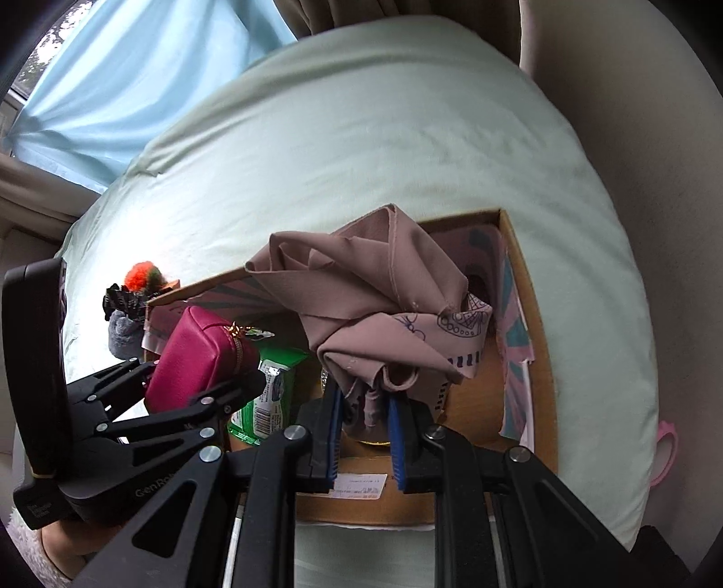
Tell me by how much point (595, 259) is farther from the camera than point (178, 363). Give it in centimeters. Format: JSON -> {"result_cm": 5.0}
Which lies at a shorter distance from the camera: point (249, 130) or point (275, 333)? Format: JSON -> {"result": "point (275, 333)"}
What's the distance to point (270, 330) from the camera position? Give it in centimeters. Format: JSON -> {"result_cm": 26.4}
